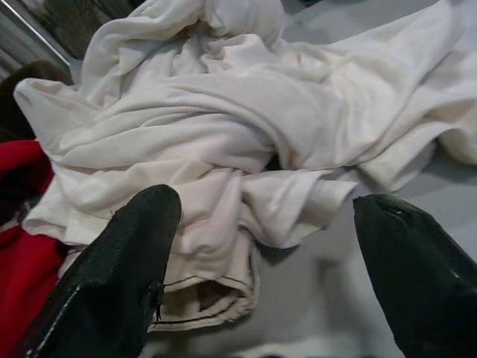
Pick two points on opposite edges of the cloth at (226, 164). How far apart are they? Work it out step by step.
Real span ≈ 20.9 cm
Opposite edges: (52, 164), (425, 164)
Span in the image = 425 - 52 = 373 px
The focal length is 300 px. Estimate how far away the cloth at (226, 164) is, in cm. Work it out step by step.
Depth = focal length · real span / span in the image = 300 · 20.9 / 373 = 16.8 cm
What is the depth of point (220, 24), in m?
0.224
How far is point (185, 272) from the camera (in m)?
0.121
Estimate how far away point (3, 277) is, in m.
0.175
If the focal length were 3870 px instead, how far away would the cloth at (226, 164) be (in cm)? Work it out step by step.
Depth = focal length · real span / span in the image = 3870 · 20.9 / 373 = 216.8 cm
